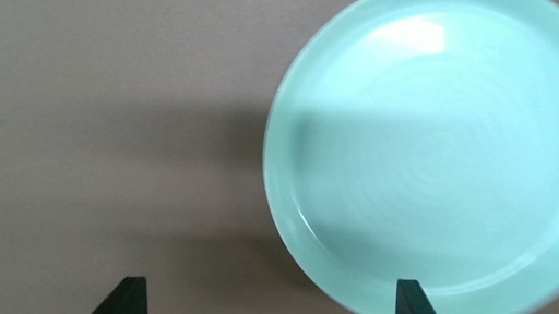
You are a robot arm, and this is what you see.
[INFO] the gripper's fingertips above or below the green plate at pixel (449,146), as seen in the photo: Below.
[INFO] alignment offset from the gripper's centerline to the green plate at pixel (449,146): 9.1 cm right, then 4.7 cm up.
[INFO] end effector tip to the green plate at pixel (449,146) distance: 12.4 cm.
